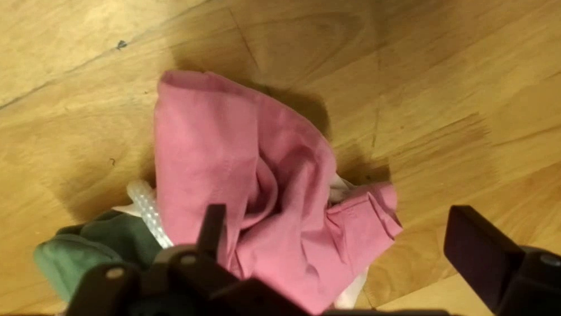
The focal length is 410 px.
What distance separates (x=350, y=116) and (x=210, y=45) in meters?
0.11

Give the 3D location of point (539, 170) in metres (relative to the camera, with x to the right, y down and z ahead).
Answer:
(0.211, 0.010, 0.346)

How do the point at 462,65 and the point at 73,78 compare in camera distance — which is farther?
the point at 462,65

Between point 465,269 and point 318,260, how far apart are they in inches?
6.13

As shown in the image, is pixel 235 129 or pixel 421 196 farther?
pixel 421 196

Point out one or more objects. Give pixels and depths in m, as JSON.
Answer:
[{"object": "pink t-shirt", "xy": [214, 149], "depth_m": 0.229}]

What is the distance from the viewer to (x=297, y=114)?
0.880ft

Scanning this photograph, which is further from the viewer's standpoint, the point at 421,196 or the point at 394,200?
the point at 421,196

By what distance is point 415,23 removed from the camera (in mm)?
273

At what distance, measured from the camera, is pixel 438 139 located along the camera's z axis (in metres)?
0.32

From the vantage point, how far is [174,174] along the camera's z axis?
0.23m

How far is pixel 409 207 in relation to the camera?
345mm

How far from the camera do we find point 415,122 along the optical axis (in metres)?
0.31

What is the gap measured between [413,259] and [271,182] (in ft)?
0.60

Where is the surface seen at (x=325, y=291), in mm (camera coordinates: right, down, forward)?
(33, 99, 307)

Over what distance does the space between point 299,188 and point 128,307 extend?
17.2 cm

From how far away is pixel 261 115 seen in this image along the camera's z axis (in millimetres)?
258

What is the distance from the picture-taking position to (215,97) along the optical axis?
22.6cm
